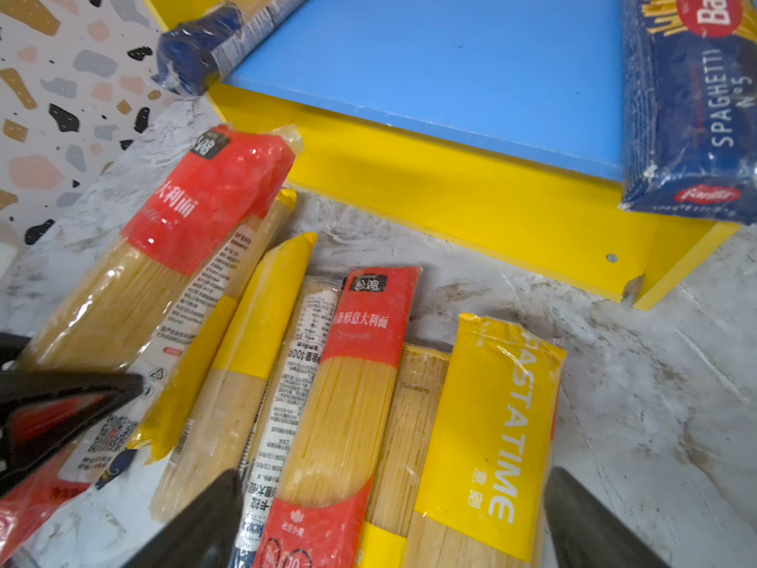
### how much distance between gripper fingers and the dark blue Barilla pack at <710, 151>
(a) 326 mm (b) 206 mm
(b) 206 mm

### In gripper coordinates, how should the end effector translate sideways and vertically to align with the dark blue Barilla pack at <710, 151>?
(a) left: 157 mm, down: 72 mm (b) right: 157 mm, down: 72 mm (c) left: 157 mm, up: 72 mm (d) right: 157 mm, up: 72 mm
(d) right: 157 mm, up: 72 mm

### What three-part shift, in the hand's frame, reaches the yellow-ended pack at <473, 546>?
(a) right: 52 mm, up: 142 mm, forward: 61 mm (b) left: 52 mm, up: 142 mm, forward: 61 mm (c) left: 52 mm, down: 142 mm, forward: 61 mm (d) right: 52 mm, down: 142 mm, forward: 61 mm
(d) right: 52 mm, down: 142 mm, forward: 61 mm

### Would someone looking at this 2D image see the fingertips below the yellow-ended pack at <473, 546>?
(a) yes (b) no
(b) no

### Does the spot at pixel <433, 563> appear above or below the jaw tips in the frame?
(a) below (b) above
(a) below

